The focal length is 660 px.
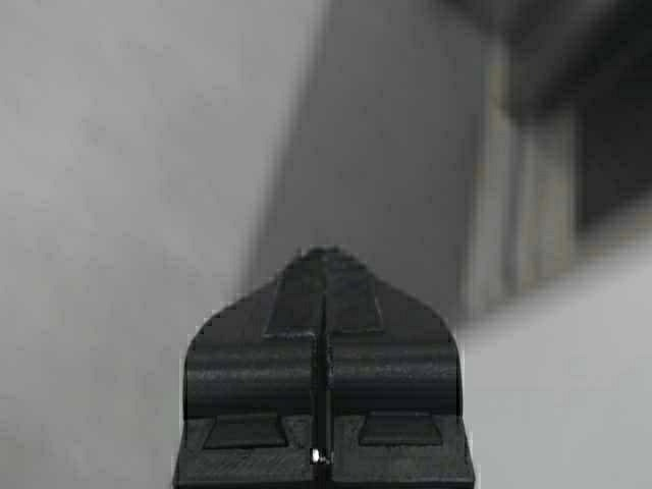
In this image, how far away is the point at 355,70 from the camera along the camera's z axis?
1.248 m

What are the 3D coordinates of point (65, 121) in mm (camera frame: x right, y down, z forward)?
(-431, -160, 973)

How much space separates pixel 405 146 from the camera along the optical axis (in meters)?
1.245

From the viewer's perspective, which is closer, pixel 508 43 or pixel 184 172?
pixel 184 172

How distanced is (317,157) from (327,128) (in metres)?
0.064

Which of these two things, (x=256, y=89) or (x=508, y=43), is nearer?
(x=256, y=89)

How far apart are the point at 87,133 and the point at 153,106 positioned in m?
0.106

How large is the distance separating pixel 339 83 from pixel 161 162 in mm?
386

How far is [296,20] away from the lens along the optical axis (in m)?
1.219

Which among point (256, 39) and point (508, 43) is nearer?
point (256, 39)

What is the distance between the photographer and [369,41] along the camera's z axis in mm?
1290

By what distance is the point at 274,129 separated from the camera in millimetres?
1114

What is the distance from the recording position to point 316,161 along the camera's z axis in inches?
44.69

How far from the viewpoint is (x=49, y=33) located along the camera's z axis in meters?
0.989

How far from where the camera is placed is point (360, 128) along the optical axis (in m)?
1.206

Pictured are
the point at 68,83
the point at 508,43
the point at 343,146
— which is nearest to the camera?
the point at 68,83

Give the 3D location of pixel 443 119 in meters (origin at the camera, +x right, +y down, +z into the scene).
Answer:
(0.179, -0.219, 1.316)

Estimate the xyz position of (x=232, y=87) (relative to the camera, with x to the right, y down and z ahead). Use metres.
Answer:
(-0.206, -0.239, 1.104)

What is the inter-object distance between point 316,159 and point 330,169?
31mm

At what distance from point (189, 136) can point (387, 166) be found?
0.368 metres

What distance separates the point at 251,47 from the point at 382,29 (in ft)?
0.993

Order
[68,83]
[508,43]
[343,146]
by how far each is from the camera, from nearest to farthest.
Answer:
[68,83], [343,146], [508,43]

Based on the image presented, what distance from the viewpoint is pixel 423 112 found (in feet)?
4.249
